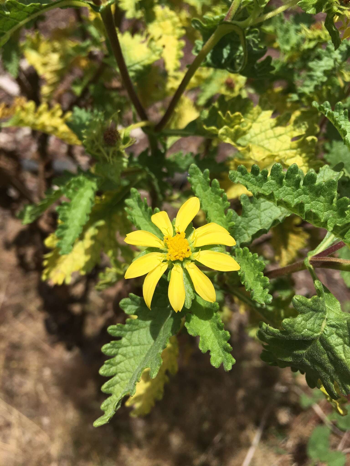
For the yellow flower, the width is 42 mm.
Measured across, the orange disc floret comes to 10 mm.
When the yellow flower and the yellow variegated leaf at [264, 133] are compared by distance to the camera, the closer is the yellow flower.
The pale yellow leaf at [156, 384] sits 255 mm from the camera.
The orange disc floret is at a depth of 186 mm.
